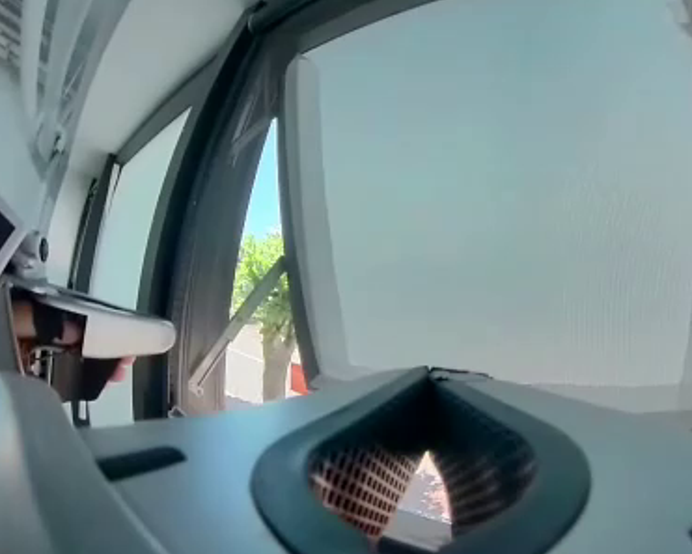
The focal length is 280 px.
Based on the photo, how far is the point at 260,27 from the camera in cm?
45.9

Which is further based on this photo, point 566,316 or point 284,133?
point 284,133

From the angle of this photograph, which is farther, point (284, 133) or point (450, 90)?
point (284, 133)

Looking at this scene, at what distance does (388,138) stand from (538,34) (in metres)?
0.309

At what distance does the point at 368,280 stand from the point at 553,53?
50.6 centimetres

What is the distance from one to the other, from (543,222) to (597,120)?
174 millimetres

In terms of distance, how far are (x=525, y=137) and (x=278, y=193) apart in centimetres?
48.7

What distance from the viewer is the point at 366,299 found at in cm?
55.3

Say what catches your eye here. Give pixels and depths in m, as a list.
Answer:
- screen [512, 185]: 0.346 m

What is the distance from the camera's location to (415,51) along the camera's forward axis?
387 millimetres

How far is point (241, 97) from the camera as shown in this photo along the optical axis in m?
0.483

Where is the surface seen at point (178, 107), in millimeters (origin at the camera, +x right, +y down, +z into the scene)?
(-658, -580, 908)

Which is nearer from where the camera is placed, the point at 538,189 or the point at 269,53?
the point at 538,189

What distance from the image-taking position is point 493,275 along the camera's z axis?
15.54 inches

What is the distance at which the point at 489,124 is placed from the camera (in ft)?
1.129

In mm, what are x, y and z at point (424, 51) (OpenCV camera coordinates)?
(115, -389, 377)

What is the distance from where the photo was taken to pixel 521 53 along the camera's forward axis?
284 millimetres

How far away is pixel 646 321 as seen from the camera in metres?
0.262
